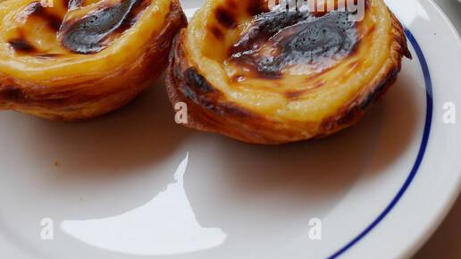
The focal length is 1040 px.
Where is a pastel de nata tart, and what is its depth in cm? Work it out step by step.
Position in the image: (285, 55)
Opposite edges: (166, 86), (401, 28)
Size in pixels = sqrt((401 - 166)**2 + (86 - 28)**2) = 242 px
Actual size ~ 7.9 cm
Distance from the camera = focal length * actual size / size in pixels = 1040 * 7.9 / 242 = 34.0 cm
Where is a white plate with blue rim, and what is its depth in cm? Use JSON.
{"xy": [154, 189], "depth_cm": 33.2}
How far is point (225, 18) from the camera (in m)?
0.357
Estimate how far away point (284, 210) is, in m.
0.320
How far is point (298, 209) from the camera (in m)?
0.319
